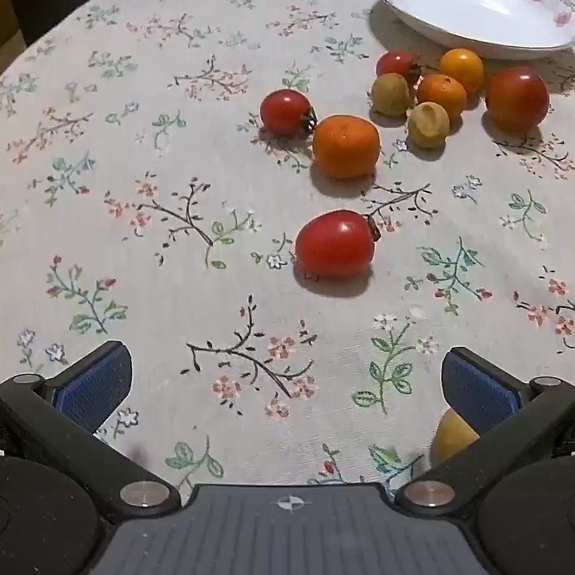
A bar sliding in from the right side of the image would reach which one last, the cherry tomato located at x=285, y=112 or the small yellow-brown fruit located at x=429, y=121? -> the cherry tomato
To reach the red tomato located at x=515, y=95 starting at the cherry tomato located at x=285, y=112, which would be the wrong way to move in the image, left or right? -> left
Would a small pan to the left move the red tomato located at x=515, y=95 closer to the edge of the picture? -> yes
